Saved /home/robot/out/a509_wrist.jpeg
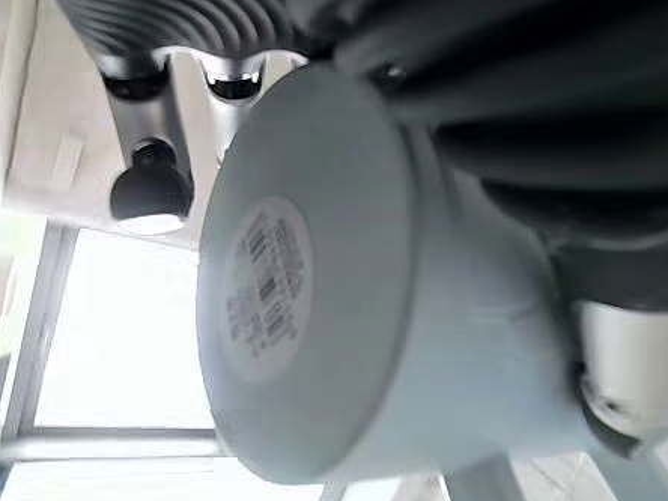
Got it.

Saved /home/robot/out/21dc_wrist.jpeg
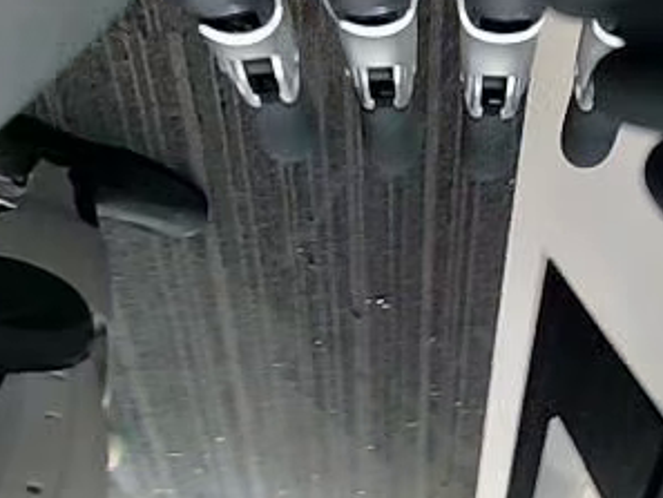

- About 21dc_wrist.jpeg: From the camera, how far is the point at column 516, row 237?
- Around 80.1 cm.
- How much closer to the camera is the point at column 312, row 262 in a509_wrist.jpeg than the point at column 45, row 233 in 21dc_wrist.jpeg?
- 46.3 cm.
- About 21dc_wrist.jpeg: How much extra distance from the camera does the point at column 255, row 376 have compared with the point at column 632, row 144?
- Around 36.6 cm.
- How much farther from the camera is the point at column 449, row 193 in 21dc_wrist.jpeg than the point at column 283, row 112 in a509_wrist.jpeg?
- 66.5 cm.
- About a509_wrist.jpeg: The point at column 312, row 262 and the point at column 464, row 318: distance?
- Around 2.6 cm.
